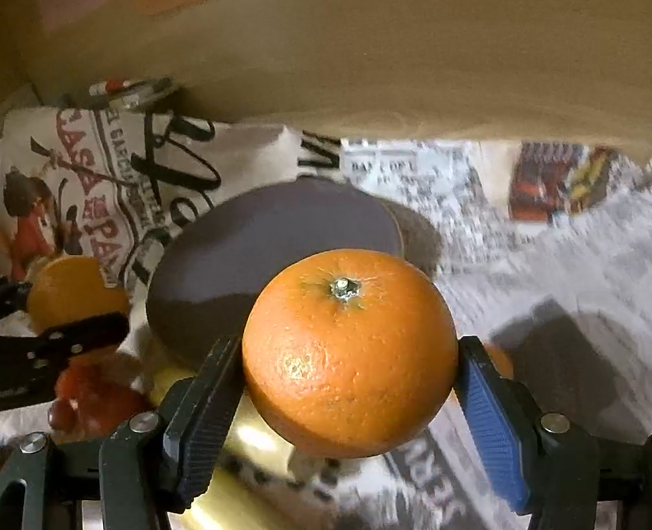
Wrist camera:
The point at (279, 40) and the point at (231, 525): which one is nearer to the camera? the point at (231, 525)
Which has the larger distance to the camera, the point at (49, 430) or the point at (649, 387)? the point at (49, 430)
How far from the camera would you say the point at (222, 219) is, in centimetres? 35.2 centimetres
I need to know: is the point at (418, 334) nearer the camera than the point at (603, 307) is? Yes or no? yes
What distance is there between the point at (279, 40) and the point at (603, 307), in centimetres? 34.3 centimetres
